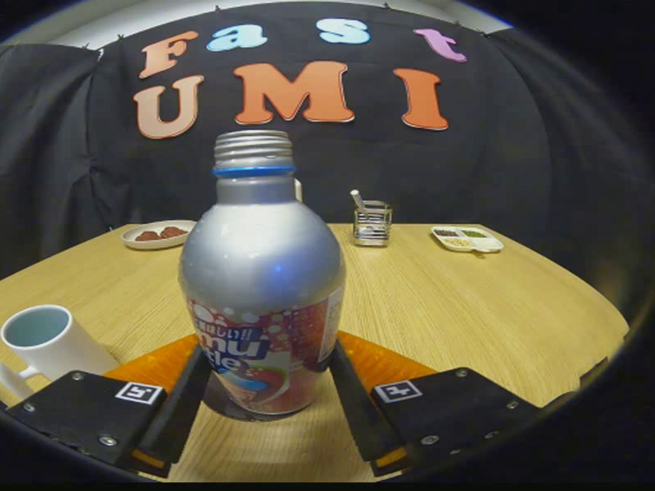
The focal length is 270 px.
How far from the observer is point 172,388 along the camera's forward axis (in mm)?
73

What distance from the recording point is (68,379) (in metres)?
0.047

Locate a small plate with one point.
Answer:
(156, 236)

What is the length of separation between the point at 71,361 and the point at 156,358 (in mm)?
93

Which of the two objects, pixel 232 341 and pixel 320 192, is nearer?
pixel 232 341

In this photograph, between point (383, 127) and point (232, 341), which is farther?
point (383, 127)

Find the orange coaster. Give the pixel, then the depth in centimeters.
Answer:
[387,362], 11.0 centimeters

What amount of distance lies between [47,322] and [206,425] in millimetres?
163

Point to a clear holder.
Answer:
(371, 223)

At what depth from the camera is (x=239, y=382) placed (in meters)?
0.104

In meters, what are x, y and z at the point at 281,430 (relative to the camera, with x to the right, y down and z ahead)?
(-0.021, 0.153, 0.142)

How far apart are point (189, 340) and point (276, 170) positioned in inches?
4.39

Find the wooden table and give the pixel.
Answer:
(470, 305)

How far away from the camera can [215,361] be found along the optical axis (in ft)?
0.329

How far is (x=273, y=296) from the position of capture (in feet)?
0.275

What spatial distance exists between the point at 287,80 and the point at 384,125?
13.92 inches

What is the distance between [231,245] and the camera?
0.276ft

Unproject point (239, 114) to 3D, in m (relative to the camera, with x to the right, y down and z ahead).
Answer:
(-0.269, -0.505, 0.746)

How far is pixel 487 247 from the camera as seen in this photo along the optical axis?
1.744 ft

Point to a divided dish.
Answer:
(466,238)

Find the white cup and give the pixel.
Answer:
(45, 340)

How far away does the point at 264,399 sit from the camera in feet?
0.367

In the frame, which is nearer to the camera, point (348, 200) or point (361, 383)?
point (361, 383)
